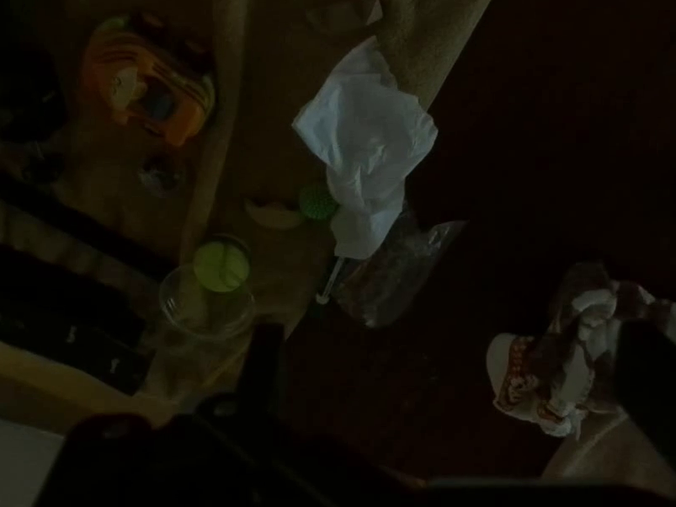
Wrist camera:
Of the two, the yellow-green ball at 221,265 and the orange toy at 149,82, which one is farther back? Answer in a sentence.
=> Seen from the camera, of the yellow-green ball at 221,265 and the orange toy at 149,82 the further one is the yellow-green ball.
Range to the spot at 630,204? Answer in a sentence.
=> The camera sees the spot at 630,204 at a depth of 63.1 cm.
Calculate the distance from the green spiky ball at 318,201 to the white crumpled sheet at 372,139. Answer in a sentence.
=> The distance of the green spiky ball at 318,201 from the white crumpled sheet at 372,139 is about 9.5 cm.
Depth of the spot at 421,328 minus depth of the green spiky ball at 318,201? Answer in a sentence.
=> The depth offset of the spot at 421,328 relative to the green spiky ball at 318,201 is 13.1 cm.
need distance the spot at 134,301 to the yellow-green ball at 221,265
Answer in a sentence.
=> The real-world distance between the spot at 134,301 and the yellow-green ball at 221,265 is approximately 17.3 cm.
